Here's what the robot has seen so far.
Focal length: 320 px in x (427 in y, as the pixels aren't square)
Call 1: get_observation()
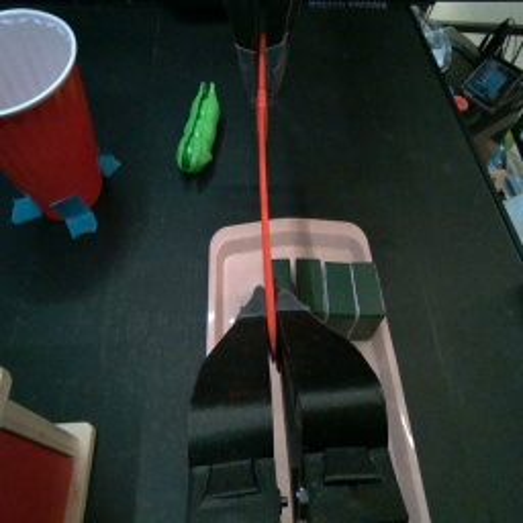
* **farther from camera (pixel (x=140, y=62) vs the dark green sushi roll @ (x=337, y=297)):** pixel (x=140, y=62)
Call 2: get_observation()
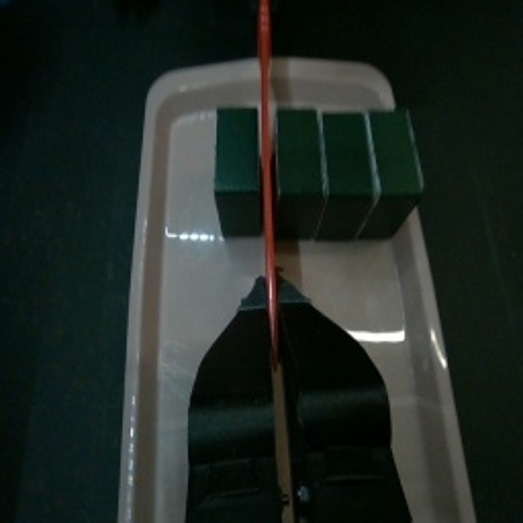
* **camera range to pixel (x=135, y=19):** 22.8 centimeters
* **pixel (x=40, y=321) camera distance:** 17.3 centimeters
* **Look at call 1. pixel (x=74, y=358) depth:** 27.2 centimeters
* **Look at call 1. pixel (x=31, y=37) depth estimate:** 28.8 centimeters
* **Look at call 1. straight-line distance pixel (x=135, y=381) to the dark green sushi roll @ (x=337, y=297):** 17.5 centimeters
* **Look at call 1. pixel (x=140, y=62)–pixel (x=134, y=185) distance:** 16.9 centimeters
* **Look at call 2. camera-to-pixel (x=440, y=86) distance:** 22.1 centimeters
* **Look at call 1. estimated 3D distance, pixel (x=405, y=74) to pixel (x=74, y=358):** 48.8 centimeters
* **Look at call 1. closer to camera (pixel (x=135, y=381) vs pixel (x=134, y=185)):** pixel (x=135, y=381)
